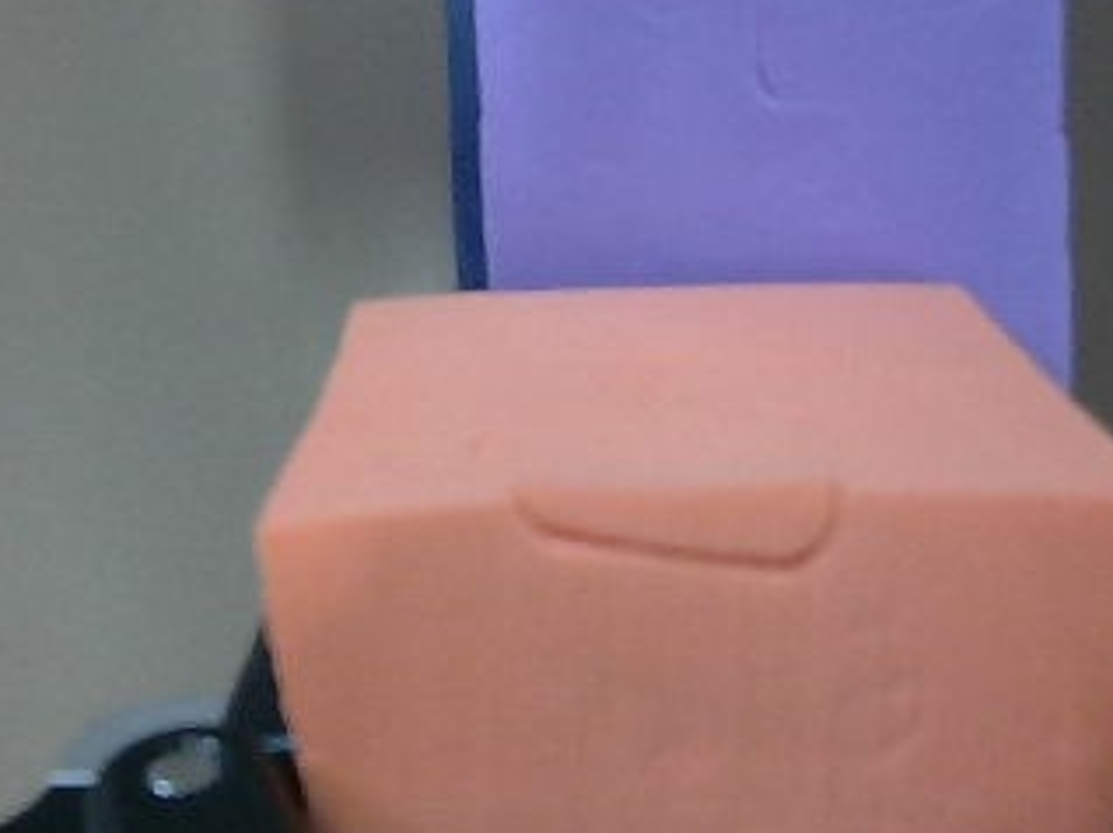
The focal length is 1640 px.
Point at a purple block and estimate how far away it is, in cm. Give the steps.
Position in the image: (771, 64)
Edge pixels: (481, 102), (1065, 92)
Size in pixels = √((1065 - 481)² + (102 - 92)²) = 584 px
True size ≈ 5.9 cm
Depth = focal length · true size / size in pixels = 1640 · 5.9 / 584 = 16.6 cm
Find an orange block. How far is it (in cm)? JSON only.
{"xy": [712, 666], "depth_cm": 11.0}
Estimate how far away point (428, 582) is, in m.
0.11
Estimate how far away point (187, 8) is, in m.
0.23
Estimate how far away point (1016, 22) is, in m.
0.16
